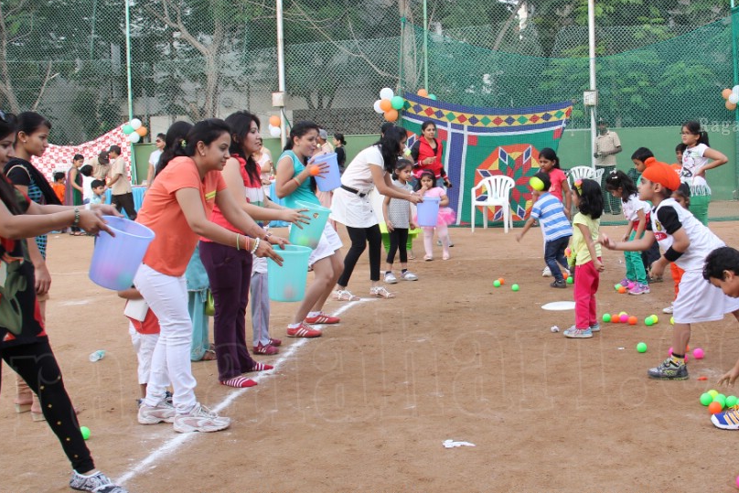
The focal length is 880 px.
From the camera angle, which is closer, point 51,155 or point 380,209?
point 380,209

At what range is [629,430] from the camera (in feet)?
15.7

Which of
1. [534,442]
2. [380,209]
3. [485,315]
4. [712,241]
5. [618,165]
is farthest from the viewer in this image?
[618,165]

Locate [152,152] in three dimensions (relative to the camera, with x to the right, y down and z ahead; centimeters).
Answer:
(-486, -212, 2030)

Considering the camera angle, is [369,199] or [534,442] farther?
[369,199]

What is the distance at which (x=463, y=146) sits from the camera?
52.2ft

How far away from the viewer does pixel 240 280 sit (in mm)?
6132

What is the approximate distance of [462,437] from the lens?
484 cm

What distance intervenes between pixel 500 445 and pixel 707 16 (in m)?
16.1

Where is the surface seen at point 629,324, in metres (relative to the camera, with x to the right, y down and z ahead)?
(2.26, 0.68, 7.55)

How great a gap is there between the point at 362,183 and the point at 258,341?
7.83 ft

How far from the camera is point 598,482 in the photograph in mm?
4087

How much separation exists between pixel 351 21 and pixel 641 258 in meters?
11.7

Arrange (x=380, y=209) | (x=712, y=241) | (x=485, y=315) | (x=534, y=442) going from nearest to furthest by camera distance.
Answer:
(x=534, y=442) < (x=712, y=241) < (x=485, y=315) < (x=380, y=209)

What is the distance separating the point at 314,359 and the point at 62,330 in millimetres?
2880

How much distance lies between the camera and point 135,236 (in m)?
4.71

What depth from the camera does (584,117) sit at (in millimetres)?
17214

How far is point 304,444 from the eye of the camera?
488cm

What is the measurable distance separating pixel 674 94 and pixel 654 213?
39.6 ft

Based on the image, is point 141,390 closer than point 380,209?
Yes

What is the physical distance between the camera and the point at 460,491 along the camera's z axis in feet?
13.4

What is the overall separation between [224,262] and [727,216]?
39.2ft

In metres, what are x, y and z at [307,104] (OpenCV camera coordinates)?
(-1.31, -3.04, 19.07)
